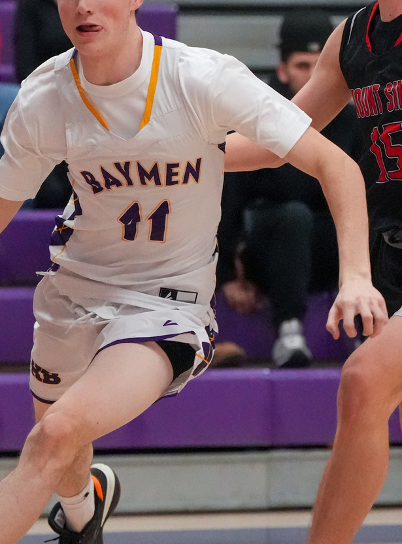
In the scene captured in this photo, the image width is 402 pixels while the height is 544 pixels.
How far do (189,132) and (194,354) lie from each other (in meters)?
0.47

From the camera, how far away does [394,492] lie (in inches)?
545

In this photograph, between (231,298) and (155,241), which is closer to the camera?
(155,241)

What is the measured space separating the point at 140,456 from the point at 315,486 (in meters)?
0.64

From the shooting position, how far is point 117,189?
25.4ft

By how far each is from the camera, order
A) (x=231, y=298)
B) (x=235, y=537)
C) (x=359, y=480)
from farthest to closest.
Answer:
(x=231, y=298)
(x=235, y=537)
(x=359, y=480)

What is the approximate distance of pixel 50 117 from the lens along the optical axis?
7.79 meters

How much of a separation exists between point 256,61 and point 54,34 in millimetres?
2151

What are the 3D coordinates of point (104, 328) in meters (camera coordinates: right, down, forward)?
(-0.20, 0.12, 7.90)

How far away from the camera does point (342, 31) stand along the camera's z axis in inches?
331

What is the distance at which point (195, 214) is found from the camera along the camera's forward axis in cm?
789

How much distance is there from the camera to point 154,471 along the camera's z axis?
44.6ft

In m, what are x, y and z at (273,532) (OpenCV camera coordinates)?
(0.23, 0.84, 12.31)

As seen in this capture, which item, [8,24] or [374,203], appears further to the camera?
[8,24]

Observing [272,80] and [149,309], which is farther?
[272,80]

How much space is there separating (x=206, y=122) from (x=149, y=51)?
0.21 m

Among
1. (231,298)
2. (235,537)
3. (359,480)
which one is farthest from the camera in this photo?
(231,298)

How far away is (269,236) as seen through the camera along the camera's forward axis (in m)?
14.3

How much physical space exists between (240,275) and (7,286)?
1.02m

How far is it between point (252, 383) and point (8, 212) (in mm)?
5803

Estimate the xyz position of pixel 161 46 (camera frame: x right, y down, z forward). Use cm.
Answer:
(-8, -46, 784)

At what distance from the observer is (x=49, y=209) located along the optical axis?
15.2 meters

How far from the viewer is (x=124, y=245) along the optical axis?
791cm
